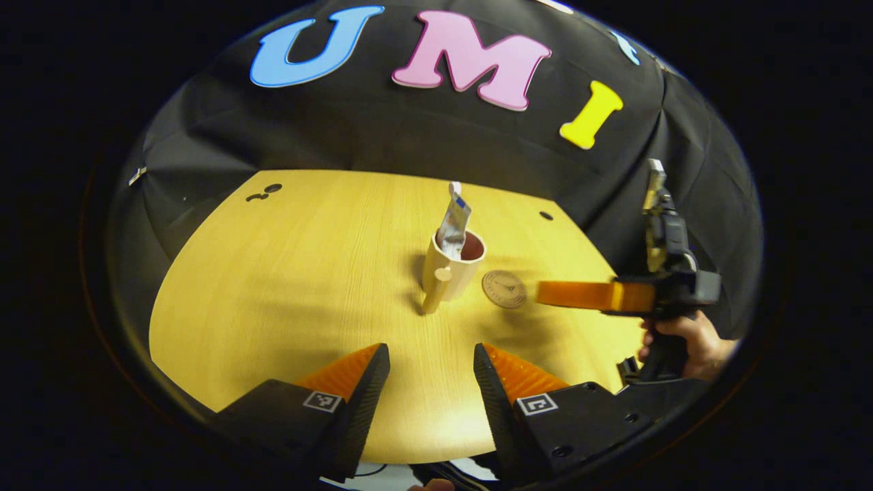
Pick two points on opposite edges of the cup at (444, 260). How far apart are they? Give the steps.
Real size ≈ 7.3 cm
Opposite edges: (426, 251), (474, 274)
Size in pixels = √((474 − 426)² + (274 − 251)²) = 53 px
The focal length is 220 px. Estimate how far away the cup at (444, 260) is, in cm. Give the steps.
Depth = focal length × real size / size in pixels = 220 × 7.3 / 53 = 30.3 cm
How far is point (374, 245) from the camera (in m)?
0.383
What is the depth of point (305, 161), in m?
0.496
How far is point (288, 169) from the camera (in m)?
0.505
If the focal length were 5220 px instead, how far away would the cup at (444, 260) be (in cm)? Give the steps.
Depth = focal length × real size / size in pixels = 5220 × 7.3 / 53 = 719.0 cm
